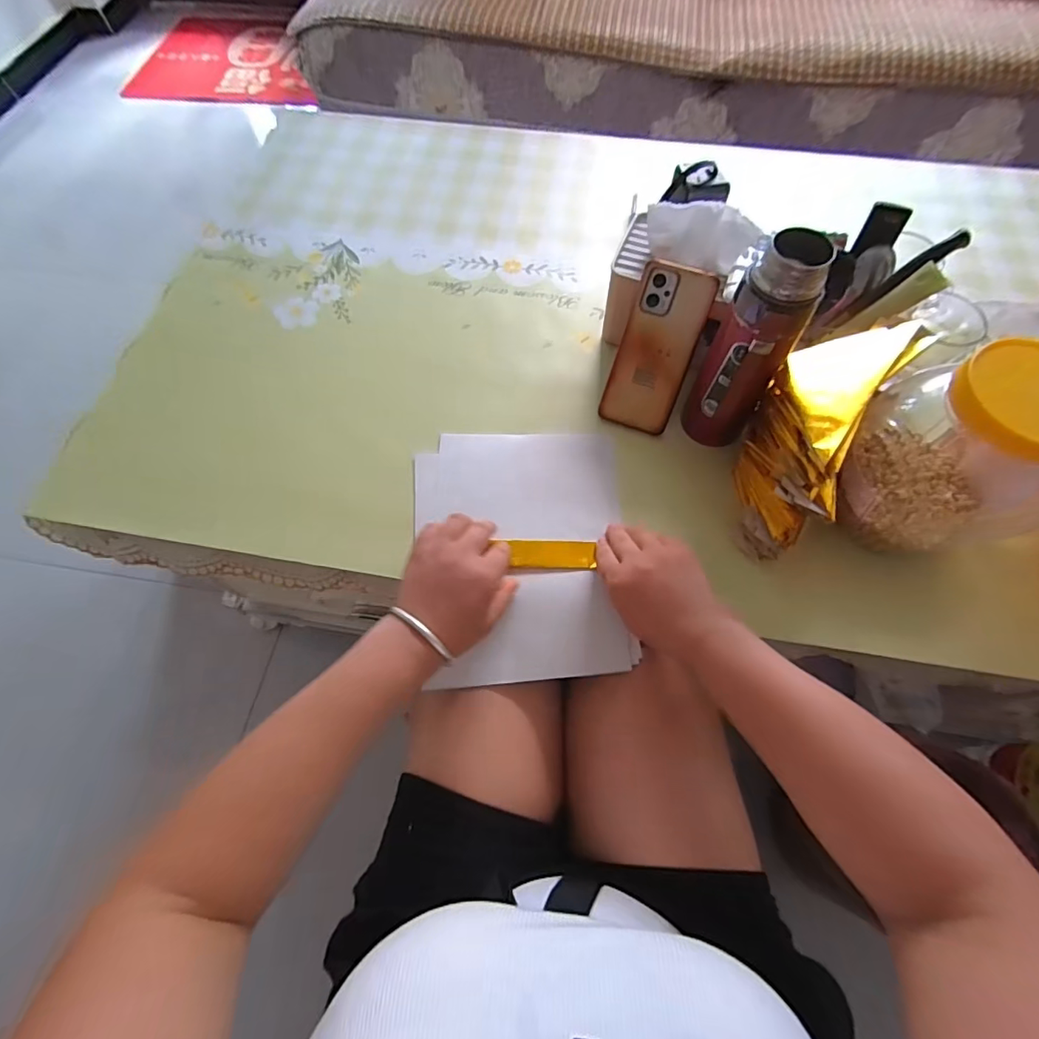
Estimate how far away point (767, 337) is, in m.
0.43
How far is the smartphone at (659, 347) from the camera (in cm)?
53.8
